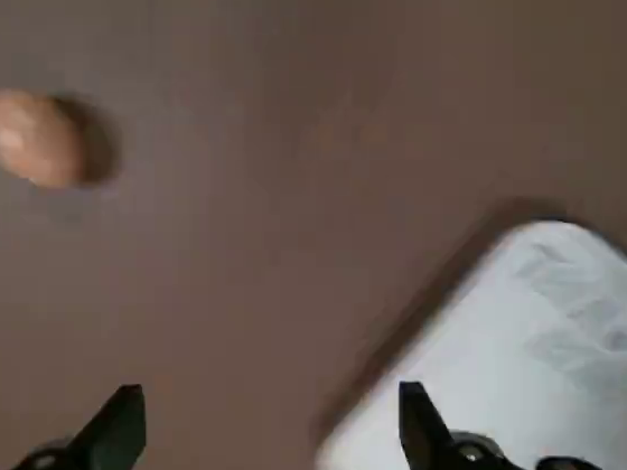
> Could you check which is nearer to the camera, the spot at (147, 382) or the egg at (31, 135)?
The egg at (31, 135)
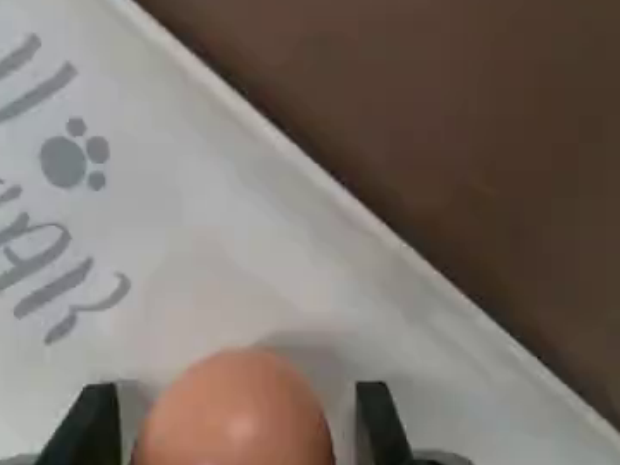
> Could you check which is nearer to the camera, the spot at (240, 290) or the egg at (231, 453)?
The egg at (231, 453)
